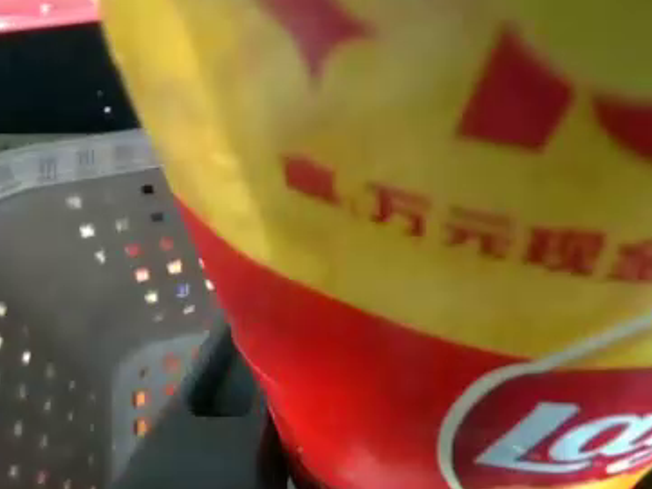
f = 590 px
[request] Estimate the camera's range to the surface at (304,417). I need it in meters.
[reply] 0.067
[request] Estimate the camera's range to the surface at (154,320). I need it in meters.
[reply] 0.229
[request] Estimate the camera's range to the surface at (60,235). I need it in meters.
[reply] 0.199
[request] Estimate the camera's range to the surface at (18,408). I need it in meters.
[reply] 0.181
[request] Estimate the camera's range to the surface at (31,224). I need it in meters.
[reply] 0.194
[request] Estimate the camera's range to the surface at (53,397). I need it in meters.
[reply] 0.198
